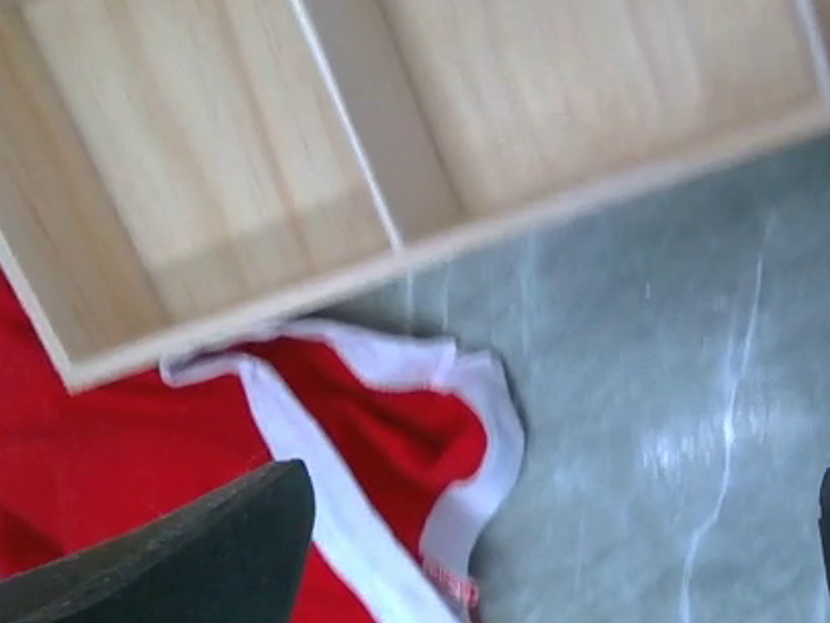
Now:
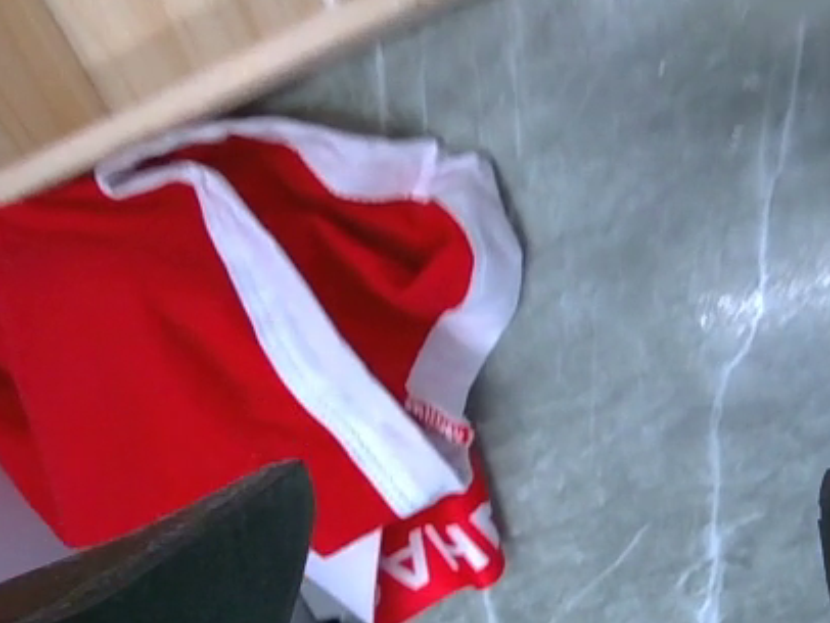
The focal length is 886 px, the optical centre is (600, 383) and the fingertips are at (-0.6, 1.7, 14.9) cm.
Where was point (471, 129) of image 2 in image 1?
[485, 332]
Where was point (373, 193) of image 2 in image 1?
[399, 383]
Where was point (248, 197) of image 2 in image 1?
[295, 386]
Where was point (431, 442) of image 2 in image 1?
[442, 599]
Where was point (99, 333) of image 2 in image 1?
[148, 503]
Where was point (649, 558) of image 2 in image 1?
out of view
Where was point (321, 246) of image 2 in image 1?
[355, 428]
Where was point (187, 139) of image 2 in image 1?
[242, 338]
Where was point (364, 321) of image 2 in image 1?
[389, 493]
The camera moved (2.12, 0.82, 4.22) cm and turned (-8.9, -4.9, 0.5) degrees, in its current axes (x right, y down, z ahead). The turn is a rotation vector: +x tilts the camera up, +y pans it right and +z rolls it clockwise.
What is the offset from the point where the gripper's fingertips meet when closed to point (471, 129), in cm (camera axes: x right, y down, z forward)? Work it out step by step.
Same point in image 1: (485, 332)
Lens distortion: small
With the camera's turn undone = (485, 332) rotated by (8.9, 4.9, -0.5) degrees = (559, 193)
Parallax in x = 559 - 471 = 88 px
Pixels from centre = 559 - 600 = -41 px
Depth = (focal length × move right - pixels from centre × move ahead) / parallax = (886 × 2.12 - (-41) × 4.22) / 88 = (1878.32 - (-173.02)) / 88 = 2051.34 / 88 = 23.3 cm
Right of the camera = (x - centre x) × depth / focal length = (471 - 600) × 23.3 / 886 = -3.4 cm
Down from the camera = (y - centre y) × depth / focal length = (129 - 383) × 23.3 / 886 = -6.7 cm
Offset = (right, down, depth) - fingertips = (-3.4, -6.7, 23.3) - (-0.6, 1.7, 14.9) = (-2.8, -8.4, 8.4) cm
If I closed now, would that point be between the fingertips? no
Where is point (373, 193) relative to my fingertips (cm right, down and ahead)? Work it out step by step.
Same point in image 1: (399, 383)
Lens distortion: small
With the camera's turn undone = (399, 383) rotated by (8.9, 4.9, -0.5) degrees = (475, 247)
Parallax in x = 475 - 373 = 102 px
Pixels from centre = 475 - 600 = -125 px
Depth = (focal length × move right - pixels from centre × move ahead) / parallax = (886 × 2.12 - (-125) × 4.22) / 102 = (1878.32 - (-527.5)) / 102 = 2405.82 / 102 = 23.6 cm
Right of the camera = (x - centre x) × depth / focal length = (373 - 600) × 23.6 / 886 = -6.0 cm
Down from the camera = (y - centre y) × depth / focal length = (193 - 383) × 23.6 / 886 = -5.1 cm
Offset = (right, down, depth) - fingertips = (-6.0, -5.1, 23.6) - (-0.6, 1.7, 14.9) = (-5.4, -6.8, 8.7) cm
If I closed now, would that point be between the fingertips? no
